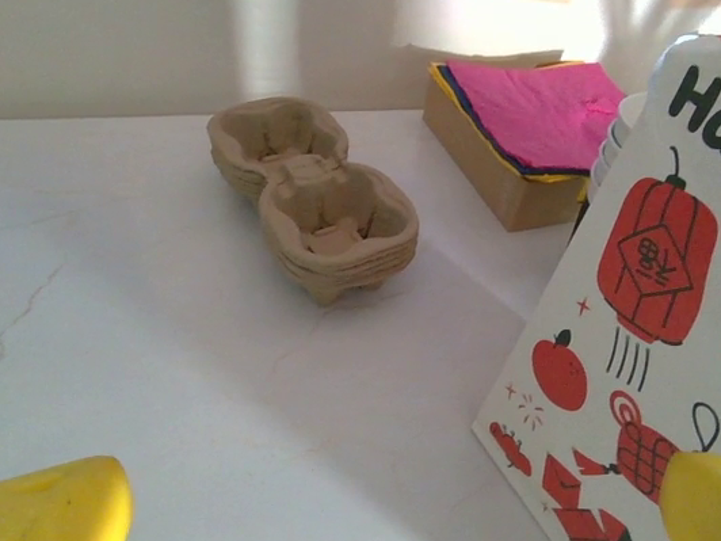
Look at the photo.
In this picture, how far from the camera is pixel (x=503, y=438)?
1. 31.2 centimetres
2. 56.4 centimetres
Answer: 1
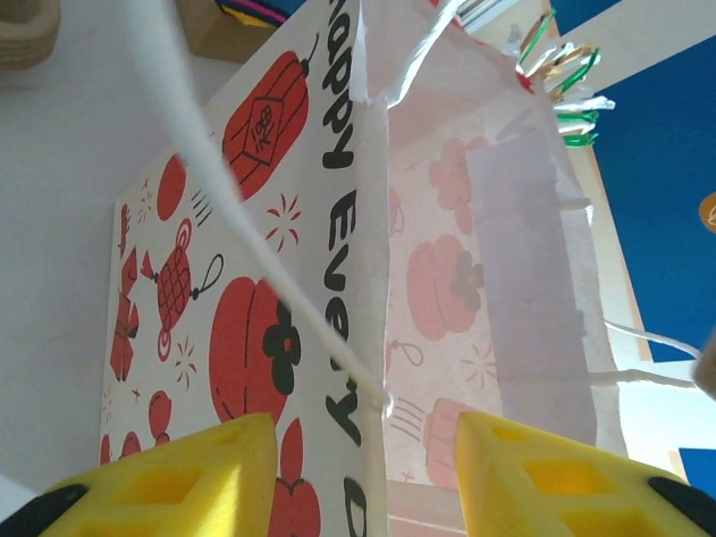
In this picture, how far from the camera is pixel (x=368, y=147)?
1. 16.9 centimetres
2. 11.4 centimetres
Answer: 2
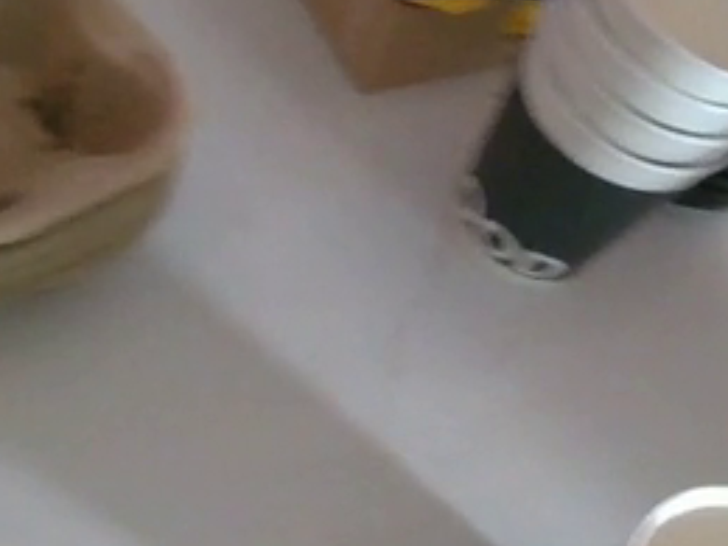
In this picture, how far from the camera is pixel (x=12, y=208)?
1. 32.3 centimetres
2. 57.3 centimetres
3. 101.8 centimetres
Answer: 1
